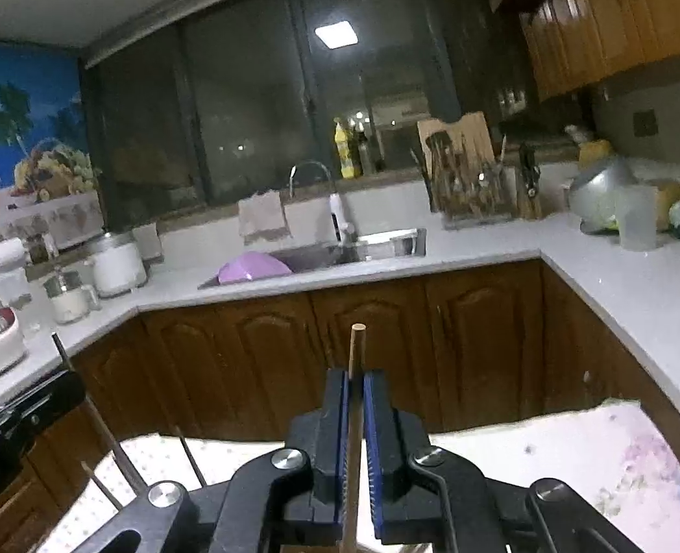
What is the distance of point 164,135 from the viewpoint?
1.967m

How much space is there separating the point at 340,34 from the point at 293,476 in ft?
6.505

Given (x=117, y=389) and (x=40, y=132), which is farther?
(x=40, y=132)

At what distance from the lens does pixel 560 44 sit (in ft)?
3.519

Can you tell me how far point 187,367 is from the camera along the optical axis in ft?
4.732

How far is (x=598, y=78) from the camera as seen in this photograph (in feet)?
2.899

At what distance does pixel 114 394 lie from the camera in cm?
121.6

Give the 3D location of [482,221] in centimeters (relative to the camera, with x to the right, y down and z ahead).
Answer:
(54.2, -20.9, 145.2)

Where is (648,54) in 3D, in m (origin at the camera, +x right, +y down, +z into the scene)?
(0.688, -0.500, 0.590)

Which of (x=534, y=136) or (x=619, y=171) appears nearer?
(x=619, y=171)

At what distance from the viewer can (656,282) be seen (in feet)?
2.076

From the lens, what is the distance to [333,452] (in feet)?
0.265

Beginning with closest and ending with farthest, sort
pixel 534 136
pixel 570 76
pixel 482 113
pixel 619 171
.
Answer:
pixel 619 171, pixel 570 76, pixel 482 113, pixel 534 136

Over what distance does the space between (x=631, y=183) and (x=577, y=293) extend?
48.0 cm

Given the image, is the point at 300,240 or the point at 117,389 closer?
the point at 117,389

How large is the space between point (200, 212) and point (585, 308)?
1.708 meters

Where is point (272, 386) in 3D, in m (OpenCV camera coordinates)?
(-0.244, 0.393, 1.384)

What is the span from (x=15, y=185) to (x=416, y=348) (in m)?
1.973

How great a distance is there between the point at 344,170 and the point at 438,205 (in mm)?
448

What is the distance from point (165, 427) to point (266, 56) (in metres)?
1.771

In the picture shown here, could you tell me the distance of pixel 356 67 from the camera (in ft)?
5.535

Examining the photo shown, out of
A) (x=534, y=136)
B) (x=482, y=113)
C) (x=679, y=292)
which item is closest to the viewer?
(x=679, y=292)

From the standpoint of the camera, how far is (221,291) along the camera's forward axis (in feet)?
4.380
